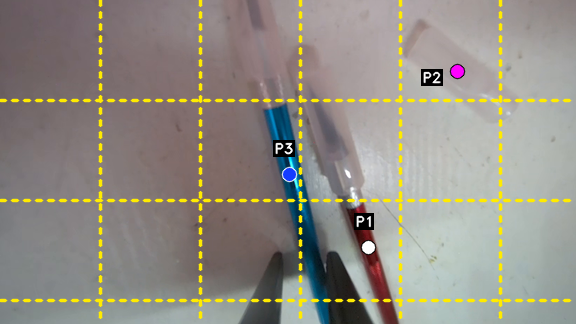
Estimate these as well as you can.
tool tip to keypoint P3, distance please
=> around 1.6 inches
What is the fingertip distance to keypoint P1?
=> around 1.1 inches
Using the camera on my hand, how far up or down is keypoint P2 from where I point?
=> up by 2.7 inches
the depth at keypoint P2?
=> around 3.4 inches
